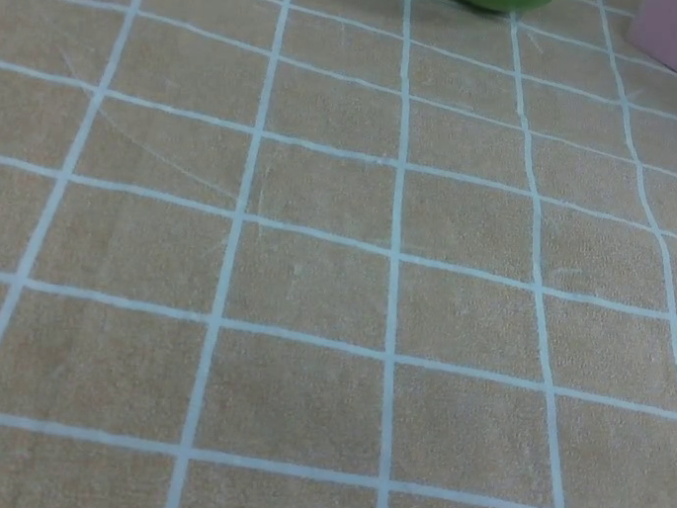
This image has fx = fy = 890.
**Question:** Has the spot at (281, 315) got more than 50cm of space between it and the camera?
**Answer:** No.

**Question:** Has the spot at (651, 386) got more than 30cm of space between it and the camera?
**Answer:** No.

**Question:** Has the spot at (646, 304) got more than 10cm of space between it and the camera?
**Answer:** Yes.

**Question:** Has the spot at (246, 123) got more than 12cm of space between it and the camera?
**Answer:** Yes.

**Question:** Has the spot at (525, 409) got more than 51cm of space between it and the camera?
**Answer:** No.

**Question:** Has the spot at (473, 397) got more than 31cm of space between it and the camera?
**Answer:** No.

